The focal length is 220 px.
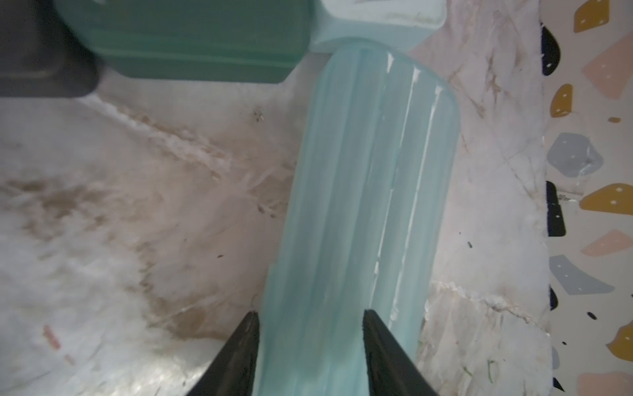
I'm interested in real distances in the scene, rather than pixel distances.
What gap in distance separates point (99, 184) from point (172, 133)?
3.0cm

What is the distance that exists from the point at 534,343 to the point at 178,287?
0.280 metres

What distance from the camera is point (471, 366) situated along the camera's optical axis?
0.531 feet

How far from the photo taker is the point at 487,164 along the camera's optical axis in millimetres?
154

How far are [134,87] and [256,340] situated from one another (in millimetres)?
101

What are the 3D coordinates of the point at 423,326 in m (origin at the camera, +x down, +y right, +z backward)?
(0.077, 0.071, -0.141)

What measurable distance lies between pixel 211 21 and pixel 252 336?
0.329ft

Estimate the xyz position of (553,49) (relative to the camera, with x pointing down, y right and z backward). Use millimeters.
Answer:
(-133, 234, -214)

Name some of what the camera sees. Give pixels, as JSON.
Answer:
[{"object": "translucent teal pencil case", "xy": [370, 171]}]

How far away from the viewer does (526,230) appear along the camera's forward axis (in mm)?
177

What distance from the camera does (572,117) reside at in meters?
0.217

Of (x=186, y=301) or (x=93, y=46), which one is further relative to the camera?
(x=186, y=301)

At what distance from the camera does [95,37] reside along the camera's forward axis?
0.197ft

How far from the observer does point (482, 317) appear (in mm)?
163

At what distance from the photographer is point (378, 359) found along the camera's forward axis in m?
0.076

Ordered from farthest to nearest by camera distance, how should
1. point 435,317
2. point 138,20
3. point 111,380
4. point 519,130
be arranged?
point 519,130 > point 435,317 > point 111,380 > point 138,20

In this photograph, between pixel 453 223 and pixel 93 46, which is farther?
pixel 453 223

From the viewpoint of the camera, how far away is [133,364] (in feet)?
0.278
